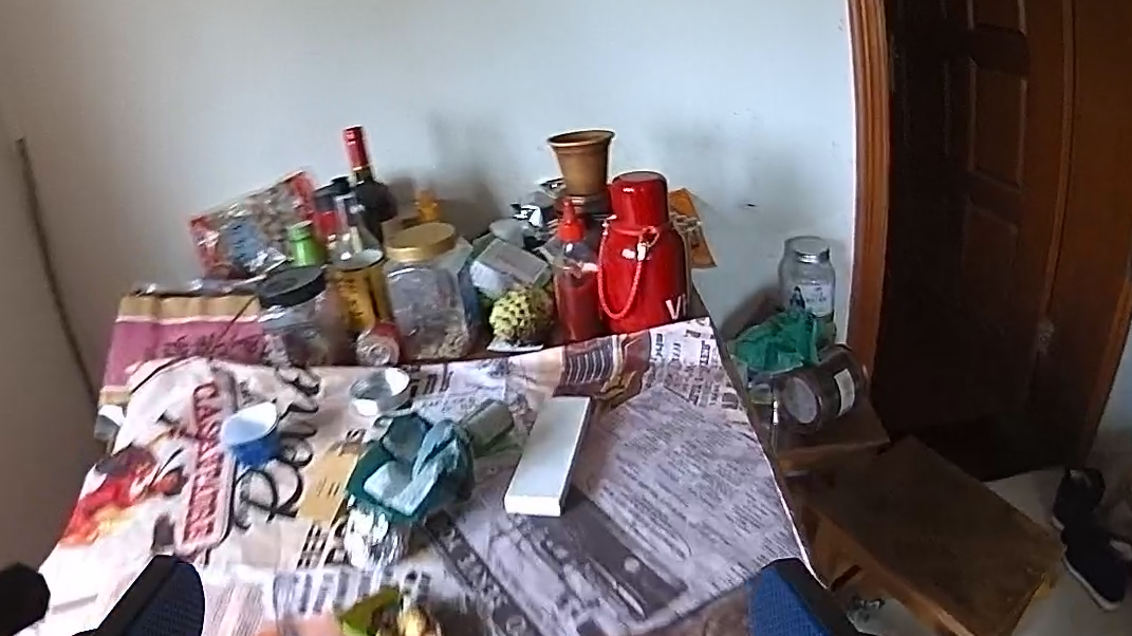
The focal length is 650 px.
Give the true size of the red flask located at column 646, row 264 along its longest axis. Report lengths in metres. roughly 0.174 metres
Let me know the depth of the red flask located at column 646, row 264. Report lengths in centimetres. roughly 67.6 centimetres
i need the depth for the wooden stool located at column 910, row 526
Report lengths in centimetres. roughly 73.6 centimetres
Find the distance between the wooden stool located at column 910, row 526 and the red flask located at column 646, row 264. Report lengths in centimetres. roughly 53.3 centimetres
